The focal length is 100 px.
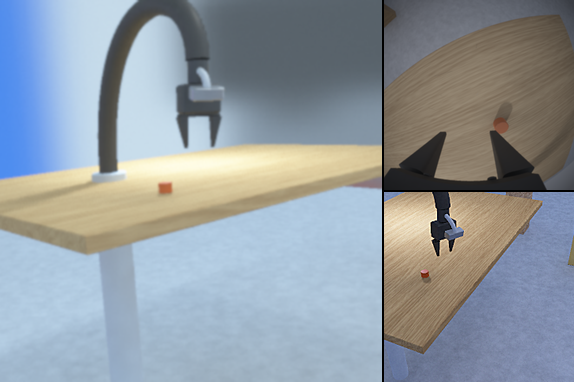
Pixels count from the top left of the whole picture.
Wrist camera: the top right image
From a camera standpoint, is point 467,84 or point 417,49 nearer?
point 467,84

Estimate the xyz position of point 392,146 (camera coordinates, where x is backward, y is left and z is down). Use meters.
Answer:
(-0.207, 0.287, 0.178)

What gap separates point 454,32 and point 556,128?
1.088 m

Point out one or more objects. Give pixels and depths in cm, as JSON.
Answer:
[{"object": "cylinder", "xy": [500, 125], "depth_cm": 18.7}]

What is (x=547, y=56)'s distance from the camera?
183 millimetres

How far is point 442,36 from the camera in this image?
846mm

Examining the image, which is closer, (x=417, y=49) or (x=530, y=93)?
(x=530, y=93)

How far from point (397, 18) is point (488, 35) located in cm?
148.5

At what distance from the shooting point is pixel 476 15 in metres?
0.819

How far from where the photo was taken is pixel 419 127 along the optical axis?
196 mm

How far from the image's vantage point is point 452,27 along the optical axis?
833 mm

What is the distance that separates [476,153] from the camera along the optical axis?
0.747 ft

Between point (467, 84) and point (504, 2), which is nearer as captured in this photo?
point (467, 84)

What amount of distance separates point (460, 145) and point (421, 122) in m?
0.110

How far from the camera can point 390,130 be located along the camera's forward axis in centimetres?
19.1

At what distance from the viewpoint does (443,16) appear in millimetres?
784

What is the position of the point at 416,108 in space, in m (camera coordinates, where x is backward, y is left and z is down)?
(-0.184, 0.136, 0.029)

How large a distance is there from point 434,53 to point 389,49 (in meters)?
1.313
